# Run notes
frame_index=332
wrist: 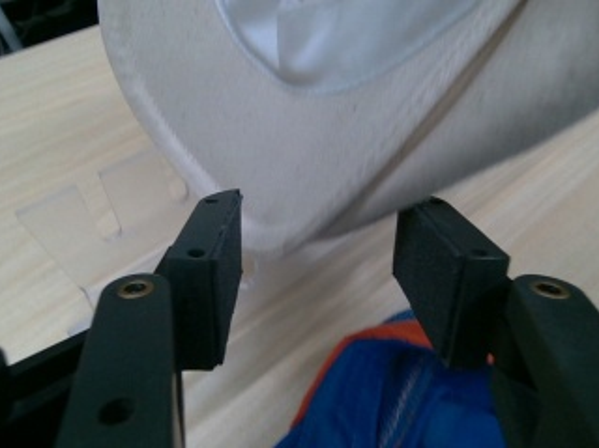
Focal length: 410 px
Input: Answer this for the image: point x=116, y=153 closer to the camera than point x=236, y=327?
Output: no
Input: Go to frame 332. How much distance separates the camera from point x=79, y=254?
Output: I'd say 194 mm.
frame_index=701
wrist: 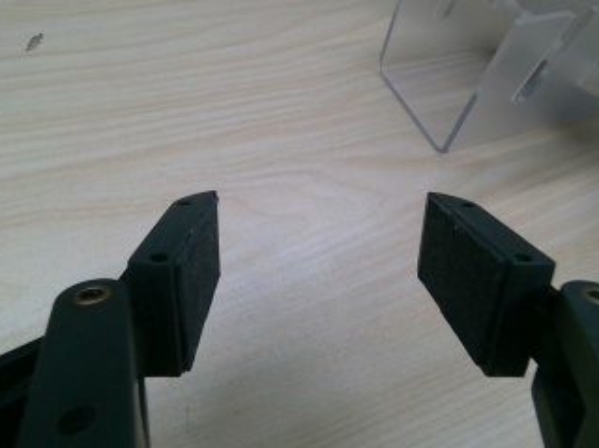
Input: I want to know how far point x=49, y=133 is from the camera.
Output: It's about 177 mm away.
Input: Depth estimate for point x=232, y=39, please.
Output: Point x=232, y=39 sits about 226 mm away.
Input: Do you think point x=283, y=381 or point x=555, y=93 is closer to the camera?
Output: Should be point x=283, y=381.
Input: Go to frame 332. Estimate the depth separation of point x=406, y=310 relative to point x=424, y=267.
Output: 110 mm more distance.
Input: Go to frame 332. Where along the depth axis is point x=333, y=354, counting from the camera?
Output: 148 mm from the camera.
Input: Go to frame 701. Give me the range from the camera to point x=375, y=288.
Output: It's roughly 153 mm from the lens.
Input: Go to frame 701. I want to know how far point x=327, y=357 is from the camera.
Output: 137 mm or so.
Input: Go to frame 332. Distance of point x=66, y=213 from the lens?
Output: That's 176 mm.
